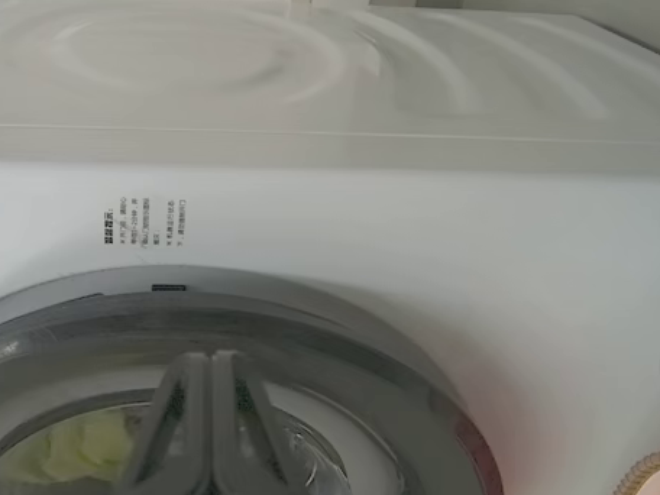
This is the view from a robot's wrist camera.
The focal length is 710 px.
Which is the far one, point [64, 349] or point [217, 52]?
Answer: point [217, 52]
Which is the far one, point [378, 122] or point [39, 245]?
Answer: point [378, 122]
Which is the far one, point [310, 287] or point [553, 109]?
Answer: point [553, 109]
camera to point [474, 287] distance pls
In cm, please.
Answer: 42.0
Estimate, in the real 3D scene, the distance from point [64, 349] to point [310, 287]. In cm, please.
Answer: 13.6
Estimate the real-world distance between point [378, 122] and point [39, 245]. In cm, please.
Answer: 19.8
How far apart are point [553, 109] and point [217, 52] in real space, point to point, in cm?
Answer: 21.3
